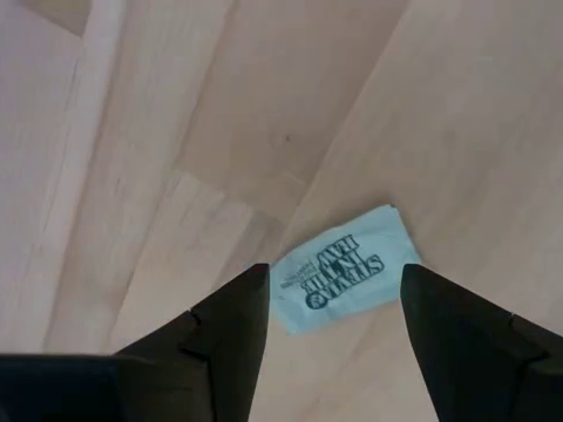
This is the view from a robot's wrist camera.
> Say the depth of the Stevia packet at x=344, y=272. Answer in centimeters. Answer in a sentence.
From the lens, the Stevia packet at x=344, y=272 is about 14.0 centimetres away.
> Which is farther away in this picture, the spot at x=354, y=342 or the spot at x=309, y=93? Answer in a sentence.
Between the spot at x=309, y=93 and the spot at x=354, y=342, the one that lies farther from the camera is the spot at x=354, y=342.
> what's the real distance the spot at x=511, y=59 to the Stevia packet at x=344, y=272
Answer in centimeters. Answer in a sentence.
Taking depth into account, the spot at x=511, y=59 and the Stevia packet at x=344, y=272 are 8.7 centimetres apart.
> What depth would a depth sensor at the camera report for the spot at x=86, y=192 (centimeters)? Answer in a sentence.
The spot at x=86, y=192 lies at roughly 15.0 centimetres from the camera.
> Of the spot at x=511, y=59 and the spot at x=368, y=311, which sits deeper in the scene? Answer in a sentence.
From the camera's viewpoint, the farther of the spot at x=511, y=59 and the spot at x=368, y=311 is the spot at x=368, y=311.
